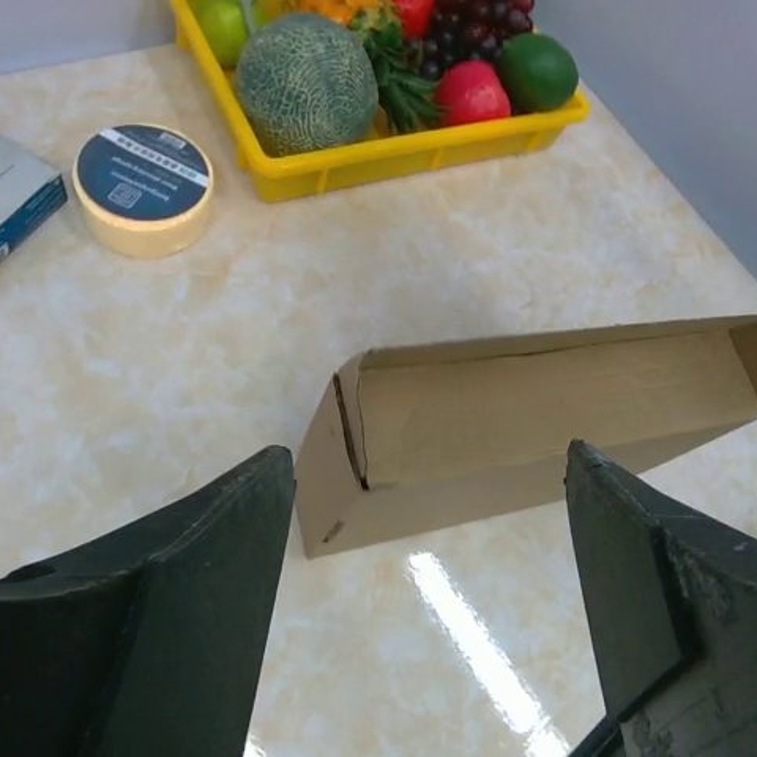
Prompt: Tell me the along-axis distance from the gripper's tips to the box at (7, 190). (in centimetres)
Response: I'd say 30.6 cm.

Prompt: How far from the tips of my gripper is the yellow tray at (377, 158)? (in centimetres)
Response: About 44.7 cm from the yellow tray at (377, 158).

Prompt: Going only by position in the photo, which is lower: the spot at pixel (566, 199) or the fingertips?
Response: The fingertips are lower in the photo.

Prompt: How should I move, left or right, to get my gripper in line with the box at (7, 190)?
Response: left

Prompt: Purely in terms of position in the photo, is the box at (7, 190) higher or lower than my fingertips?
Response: In the photo, the box at (7, 190) appears higher than the fingertips.

